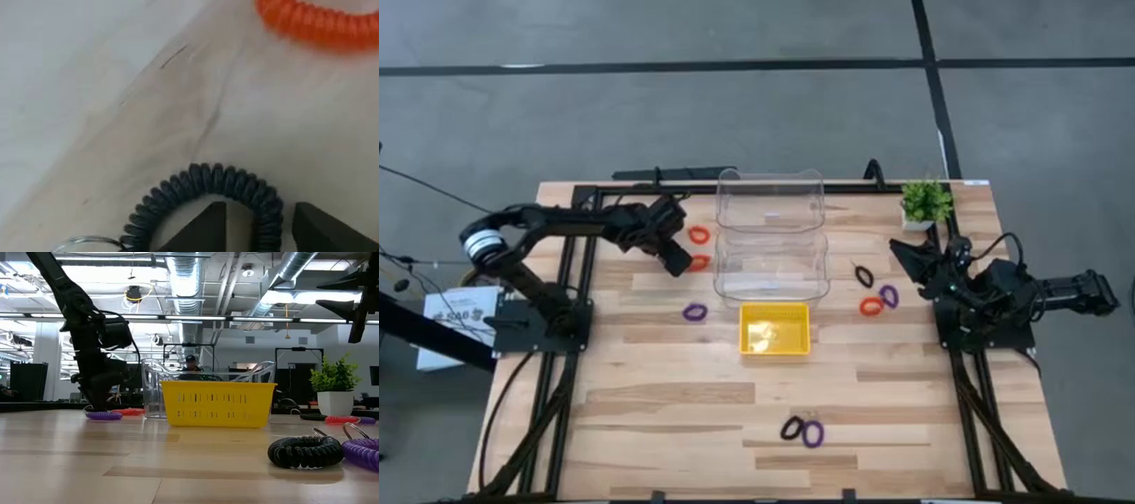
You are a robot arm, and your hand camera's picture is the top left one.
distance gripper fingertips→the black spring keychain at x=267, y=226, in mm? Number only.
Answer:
12
